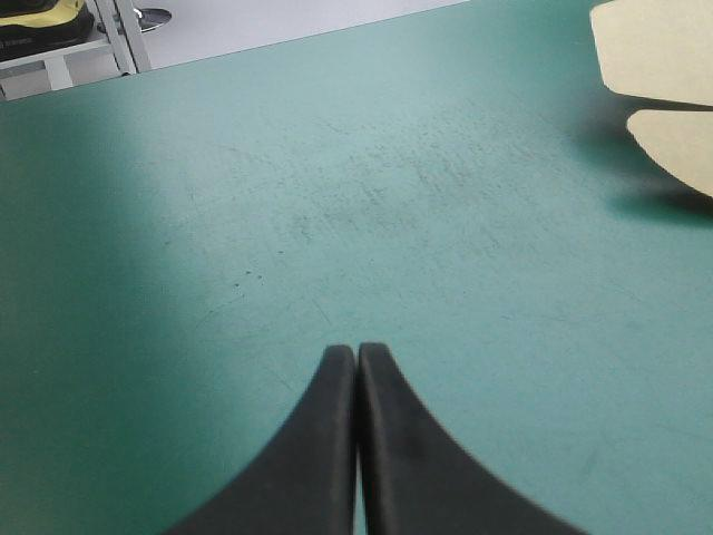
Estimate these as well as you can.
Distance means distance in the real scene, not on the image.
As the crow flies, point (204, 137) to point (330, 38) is 10.6 in.
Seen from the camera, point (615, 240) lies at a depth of 15.3 in.
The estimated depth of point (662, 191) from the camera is 16.9 in.
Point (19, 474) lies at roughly 11.3 in from the camera.
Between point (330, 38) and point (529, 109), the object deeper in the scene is point (330, 38).
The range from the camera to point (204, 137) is 21.5 in.
